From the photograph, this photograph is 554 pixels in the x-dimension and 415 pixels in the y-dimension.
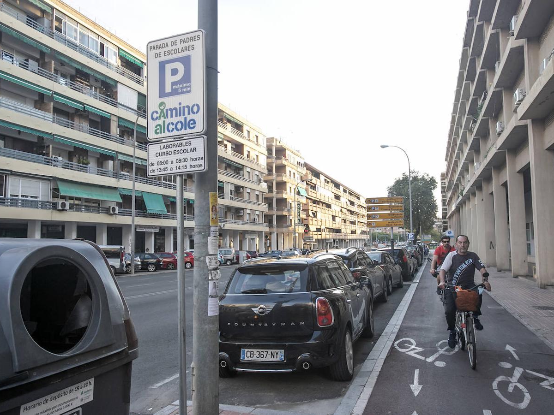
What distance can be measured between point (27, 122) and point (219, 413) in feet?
97.4

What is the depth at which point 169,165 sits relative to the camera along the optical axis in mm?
3653

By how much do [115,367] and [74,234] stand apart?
32.7 meters

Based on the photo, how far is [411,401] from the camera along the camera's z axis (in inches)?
185

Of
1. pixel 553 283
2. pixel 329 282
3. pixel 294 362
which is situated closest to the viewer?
pixel 294 362

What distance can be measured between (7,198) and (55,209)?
3.49 metres

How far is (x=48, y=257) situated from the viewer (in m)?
2.31

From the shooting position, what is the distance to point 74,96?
31.8m

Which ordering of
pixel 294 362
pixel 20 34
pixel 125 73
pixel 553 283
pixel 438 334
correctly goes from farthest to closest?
pixel 125 73
pixel 20 34
pixel 553 283
pixel 438 334
pixel 294 362

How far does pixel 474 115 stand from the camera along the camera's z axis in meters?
29.4

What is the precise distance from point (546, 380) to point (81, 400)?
550 cm

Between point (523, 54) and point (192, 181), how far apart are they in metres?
34.9

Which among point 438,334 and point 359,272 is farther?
point 359,272

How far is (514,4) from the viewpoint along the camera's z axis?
56.1 feet

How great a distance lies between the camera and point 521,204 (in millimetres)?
19560

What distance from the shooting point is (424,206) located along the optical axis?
66.6 m

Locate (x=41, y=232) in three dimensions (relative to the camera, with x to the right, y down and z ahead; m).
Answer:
(-16.67, 1.78, 30.25)

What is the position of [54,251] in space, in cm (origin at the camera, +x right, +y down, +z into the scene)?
(-123, 25, 235)

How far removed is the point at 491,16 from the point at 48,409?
2619 cm

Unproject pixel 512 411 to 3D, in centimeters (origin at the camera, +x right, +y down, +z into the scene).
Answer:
(247, 214, 440)

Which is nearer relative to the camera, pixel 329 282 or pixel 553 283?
pixel 329 282

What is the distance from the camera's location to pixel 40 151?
30.1 m

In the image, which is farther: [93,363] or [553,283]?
[553,283]
